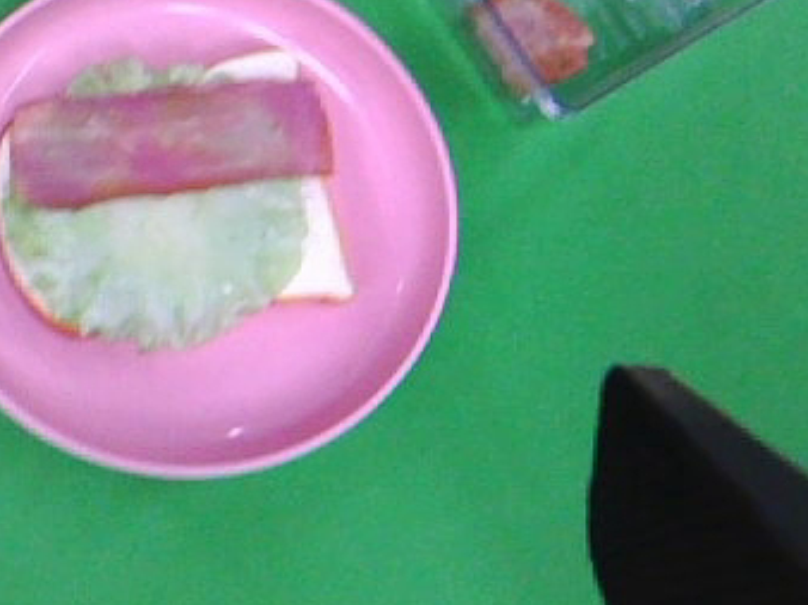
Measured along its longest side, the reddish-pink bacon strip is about five inches.
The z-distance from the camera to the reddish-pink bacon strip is eighteen inches.
